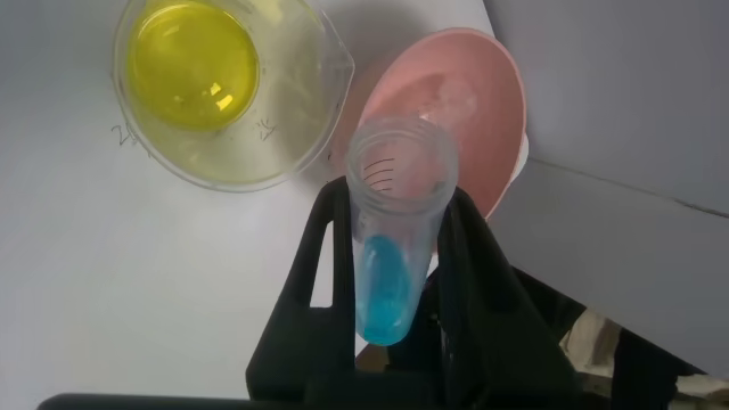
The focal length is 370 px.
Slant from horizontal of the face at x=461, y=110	42°
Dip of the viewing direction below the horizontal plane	51°
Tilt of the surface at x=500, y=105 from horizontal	69°
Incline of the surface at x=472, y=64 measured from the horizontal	66°
